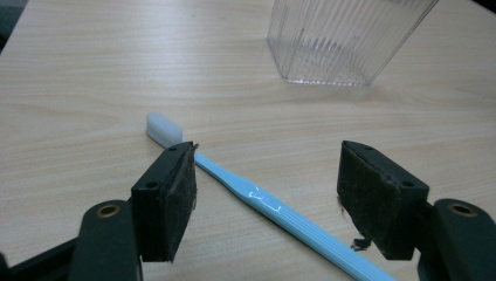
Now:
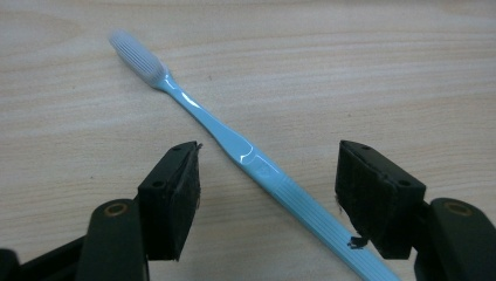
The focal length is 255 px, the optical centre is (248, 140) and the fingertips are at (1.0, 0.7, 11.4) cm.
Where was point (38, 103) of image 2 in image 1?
[78, 167]
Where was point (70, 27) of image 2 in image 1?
[111, 119]
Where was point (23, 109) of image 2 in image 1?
[64, 172]
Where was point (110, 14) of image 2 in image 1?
[142, 110]
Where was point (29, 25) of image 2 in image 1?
[80, 118]
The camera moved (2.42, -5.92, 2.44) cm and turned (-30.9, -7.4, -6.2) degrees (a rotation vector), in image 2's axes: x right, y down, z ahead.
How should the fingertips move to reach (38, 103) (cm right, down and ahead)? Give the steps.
Match in image 1: (78, 167)
Lens distortion: small
Corrected for the turn = (78, 167) rotated by (30.9, 7.4, 6.2) degrees = (113, 7)
Shift in y = 7 - 103 = -96 px
Pixels from centre = 7 - 140 = -133 px
Depth = (focal length × move down - pixels from centre × move ahead) / shift = (255 × (-5.92) - (-133) × 2.44) / (-96) = (-1509.6 - (-324.52)) / (-96) = -1185.08 / (-96) = 12.3 cm
Right of the camera ≈ -10.3 cm
Down from the camera ≈ -1.8 cm
Offset = (right, down, depth) - fingertips = (-10.3, -1.8, 12.3) - (1.0, 0.7, 11.4) = (-11.3, -2.5, 0.9) cm
Is that point where the fingertips would close? no
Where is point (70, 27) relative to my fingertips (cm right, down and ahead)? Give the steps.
Match in image 1: (111, 119)
Lens distortion: small
Corrected for the turn = (111, 119) rotated by (30.9, 7.4, 6.2) degrees = (137, -52)
Shift in y = -52 - 27 = -79 px
Pixels from centre = -52 - 140 = -192 px
Depth = (focal length × move down - pixels from centre × move ahead) / shift = (255 × (-5.92) - (-192) × 2.44) / (-79) = (-1509.6 - (-468.48)) / (-79) = -1041.12 / (-79) = 13.2 cm
Right of the camera = (x - centre x) × depth / focal length = (70 - 248) × 13.2 / 255 = -9.2 cm
Down from the camera = (y - centre y) × depth / focal length = (27 - 140) × 13.2 / 255 = -5.8 cm
Offset = (right, down, depth) - fingertips = (-9.2, -5.8, 13.2) - (1.0, 0.7, 11.4) = (-10.2, -6.5, 1.8) cm
Is that point where the fingertips would close? no
